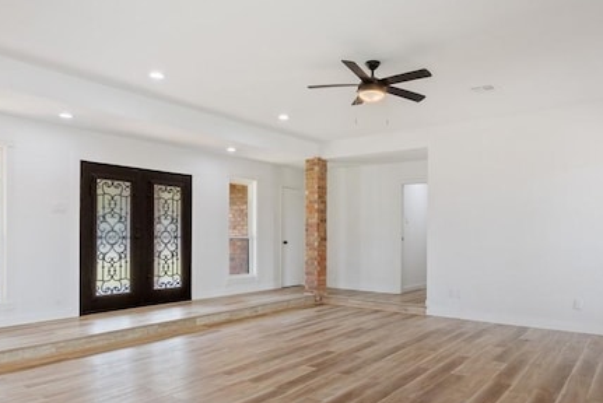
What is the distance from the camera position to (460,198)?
6.38 meters

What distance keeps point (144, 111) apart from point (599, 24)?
186 inches

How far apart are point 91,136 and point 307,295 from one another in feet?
13.7

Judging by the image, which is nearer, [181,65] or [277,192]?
[181,65]

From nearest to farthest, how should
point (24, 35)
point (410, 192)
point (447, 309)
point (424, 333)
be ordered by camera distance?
point (24, 35) < point (424, 333) < point (447, 309) < point (410, 192)

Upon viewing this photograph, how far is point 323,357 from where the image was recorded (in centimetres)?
434

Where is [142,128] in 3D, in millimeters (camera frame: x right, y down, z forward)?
(-2048, -938, 5897)

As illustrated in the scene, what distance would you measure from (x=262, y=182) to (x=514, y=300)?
5019mm

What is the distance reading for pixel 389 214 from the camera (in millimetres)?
8259

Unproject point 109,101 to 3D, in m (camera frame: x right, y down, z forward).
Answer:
(-2.14, -1.12, 5.17)

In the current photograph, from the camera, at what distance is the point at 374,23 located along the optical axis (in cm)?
346

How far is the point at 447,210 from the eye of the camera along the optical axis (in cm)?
650

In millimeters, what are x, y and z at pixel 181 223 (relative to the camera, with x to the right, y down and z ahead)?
(-1961, 369, 7366)

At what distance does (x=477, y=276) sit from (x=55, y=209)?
5793 millimetres

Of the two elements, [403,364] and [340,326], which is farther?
[340,326]

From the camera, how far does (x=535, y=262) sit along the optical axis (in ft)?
18.5

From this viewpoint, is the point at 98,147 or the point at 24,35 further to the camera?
the point at 98,147

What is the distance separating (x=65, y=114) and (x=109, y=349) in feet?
8.99

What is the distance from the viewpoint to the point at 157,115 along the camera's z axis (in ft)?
18.6

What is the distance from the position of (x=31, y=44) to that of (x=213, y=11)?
1801mm

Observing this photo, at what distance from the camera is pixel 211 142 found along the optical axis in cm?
673

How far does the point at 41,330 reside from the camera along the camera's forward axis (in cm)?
511

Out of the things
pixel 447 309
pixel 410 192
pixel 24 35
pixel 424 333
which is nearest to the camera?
pixel 24 35
